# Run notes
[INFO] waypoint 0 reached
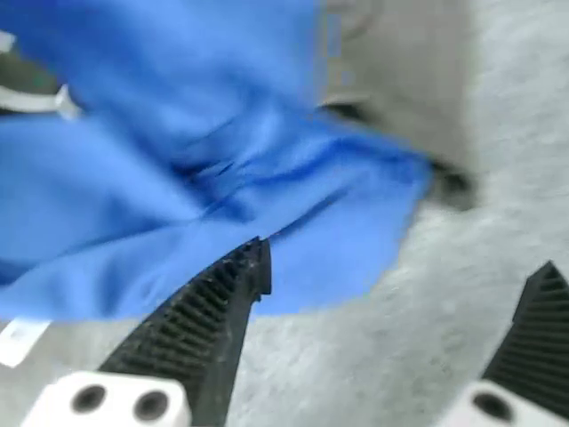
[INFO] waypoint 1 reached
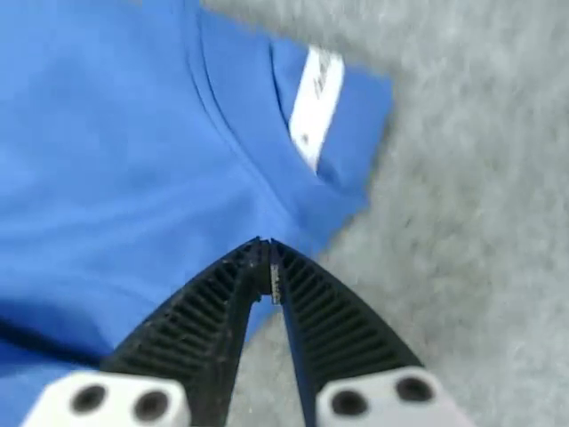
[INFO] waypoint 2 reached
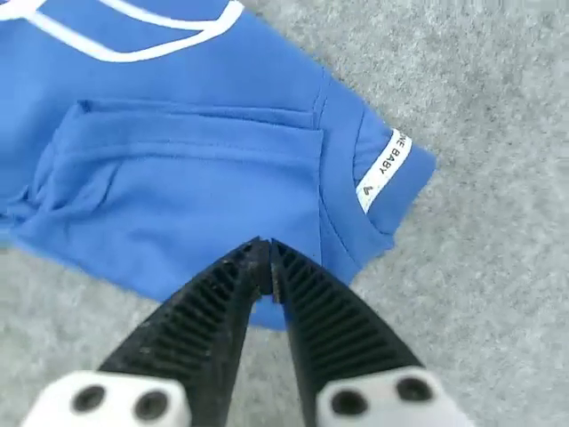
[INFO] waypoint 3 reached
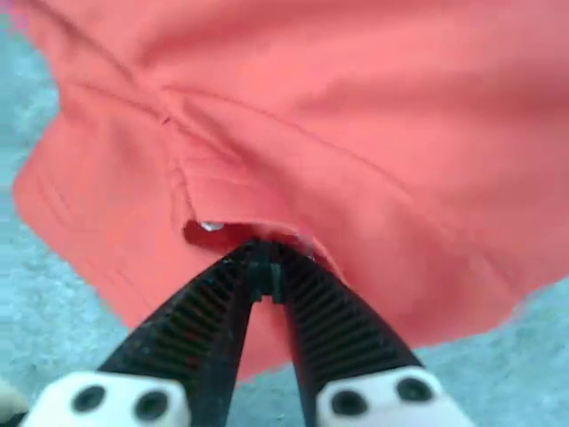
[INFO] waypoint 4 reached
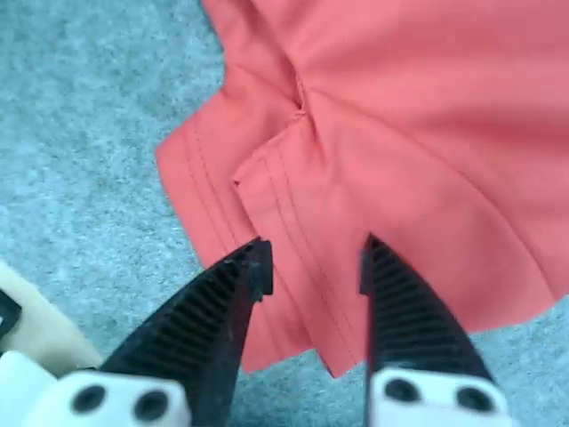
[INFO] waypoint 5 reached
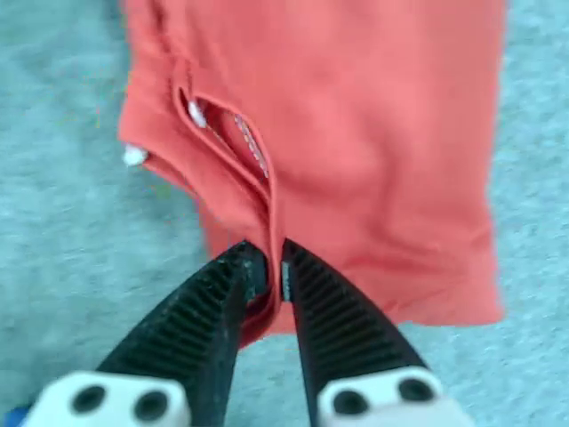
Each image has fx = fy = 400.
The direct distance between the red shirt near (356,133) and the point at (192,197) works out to 2.9 inches.
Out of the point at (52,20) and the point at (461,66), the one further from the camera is the point at (461,66).
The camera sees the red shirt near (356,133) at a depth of 6.6 inches.
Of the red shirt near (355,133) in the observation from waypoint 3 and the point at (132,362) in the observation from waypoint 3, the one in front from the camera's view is the point at (132,362) in the observation from waypoint 3.
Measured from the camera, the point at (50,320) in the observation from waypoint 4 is 6.7 inches away.
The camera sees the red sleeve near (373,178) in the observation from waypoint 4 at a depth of 6.0 inches.
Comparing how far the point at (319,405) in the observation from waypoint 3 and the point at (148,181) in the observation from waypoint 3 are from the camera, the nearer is the point at (319,405) in the observation from waypoint 3.
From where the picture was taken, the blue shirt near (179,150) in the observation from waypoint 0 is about 7.3 inches away.
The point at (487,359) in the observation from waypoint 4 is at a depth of 8.2 inches.
